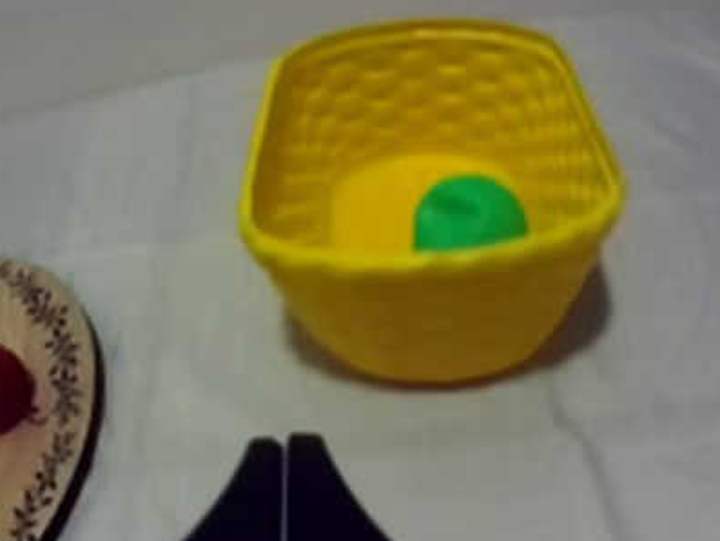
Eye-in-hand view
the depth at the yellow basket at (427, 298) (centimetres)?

30.2 centimetres

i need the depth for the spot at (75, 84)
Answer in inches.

24.9 inches

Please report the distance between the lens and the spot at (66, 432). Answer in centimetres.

35.7 centimetres

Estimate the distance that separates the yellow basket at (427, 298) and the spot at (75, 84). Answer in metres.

0.489 metres

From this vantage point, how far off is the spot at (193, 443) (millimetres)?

362 millimetres

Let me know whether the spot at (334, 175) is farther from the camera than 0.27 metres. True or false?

true

